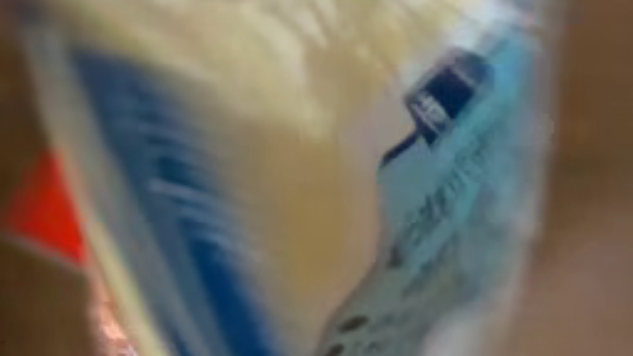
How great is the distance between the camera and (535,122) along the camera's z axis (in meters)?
0.22

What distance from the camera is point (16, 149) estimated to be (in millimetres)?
362

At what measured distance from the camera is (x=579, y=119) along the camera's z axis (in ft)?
0.70

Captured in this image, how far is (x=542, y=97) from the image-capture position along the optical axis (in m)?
0.22

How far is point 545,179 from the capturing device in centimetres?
22.0

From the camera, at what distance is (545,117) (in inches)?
8.66
